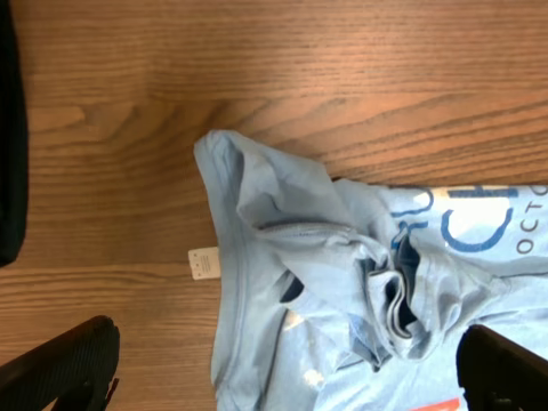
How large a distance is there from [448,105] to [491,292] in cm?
15.6

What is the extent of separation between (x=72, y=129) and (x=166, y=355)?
20.0cm

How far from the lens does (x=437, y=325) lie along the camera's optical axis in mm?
267

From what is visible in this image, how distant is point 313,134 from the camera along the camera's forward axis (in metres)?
0.27

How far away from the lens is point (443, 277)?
0.916 ft

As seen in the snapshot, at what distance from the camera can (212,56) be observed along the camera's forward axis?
25.8 centimetres

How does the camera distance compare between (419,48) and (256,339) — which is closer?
(419,48)

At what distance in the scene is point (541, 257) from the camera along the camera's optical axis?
300 mm

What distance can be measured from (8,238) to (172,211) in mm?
120

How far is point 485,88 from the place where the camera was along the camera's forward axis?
263 mm

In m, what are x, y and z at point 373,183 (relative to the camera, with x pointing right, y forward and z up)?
(0.078, 0.286, 0.017)

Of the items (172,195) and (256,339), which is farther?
(256,339)

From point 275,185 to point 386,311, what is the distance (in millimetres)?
123

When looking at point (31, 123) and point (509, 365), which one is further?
point (31, 123)

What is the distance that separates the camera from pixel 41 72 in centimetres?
26.2

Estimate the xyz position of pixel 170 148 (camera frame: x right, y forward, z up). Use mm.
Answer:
(-75, 276, 42)

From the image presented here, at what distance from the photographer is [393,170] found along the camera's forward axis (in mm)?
282

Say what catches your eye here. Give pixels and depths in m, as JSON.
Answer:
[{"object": "T-shirt", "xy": [404, 263], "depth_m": 0.286}]
